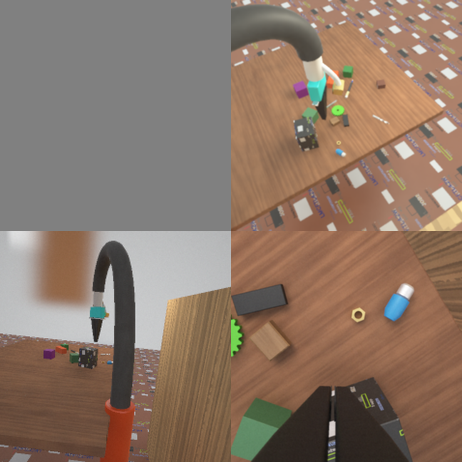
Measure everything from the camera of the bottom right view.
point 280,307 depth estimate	235 millimetres
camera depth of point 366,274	237 millimetres
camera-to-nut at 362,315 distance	238 millimetres
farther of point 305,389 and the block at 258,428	Point 305,389
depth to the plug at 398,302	228 millimetres
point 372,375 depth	259 millimetres
